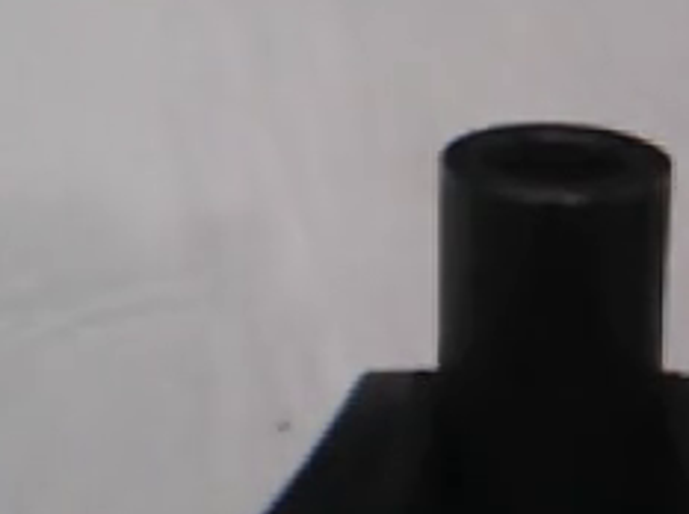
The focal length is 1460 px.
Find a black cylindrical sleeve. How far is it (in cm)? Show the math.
Position in the image: (557, 326)
Edge pixels: (439, 366), (660, 366)
Span in the image = 660 - 439 = 221 px
Physical span: about 1.7 cm
Distance = focal length * physical span / span in the image = 1460 * 1.7 / 221 = 11.2 cm
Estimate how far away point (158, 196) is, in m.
0.308
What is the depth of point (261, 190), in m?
0.318
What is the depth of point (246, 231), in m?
0.311
